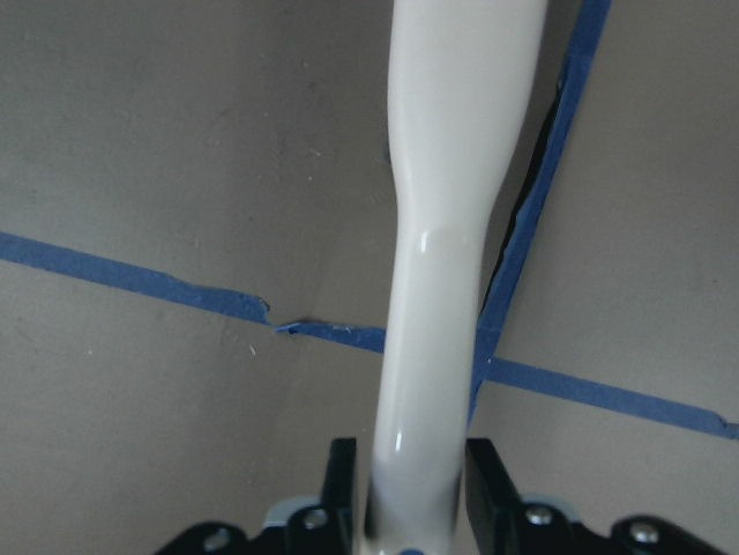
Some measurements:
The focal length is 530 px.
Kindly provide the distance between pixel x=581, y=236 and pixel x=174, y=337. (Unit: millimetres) 158 mm
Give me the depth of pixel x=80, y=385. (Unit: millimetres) 206 mm
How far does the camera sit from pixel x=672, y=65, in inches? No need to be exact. 7 in
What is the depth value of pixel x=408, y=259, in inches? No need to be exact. 5 in
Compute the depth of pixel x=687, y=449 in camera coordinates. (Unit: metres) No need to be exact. 0.22 m
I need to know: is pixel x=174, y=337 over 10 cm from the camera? yes
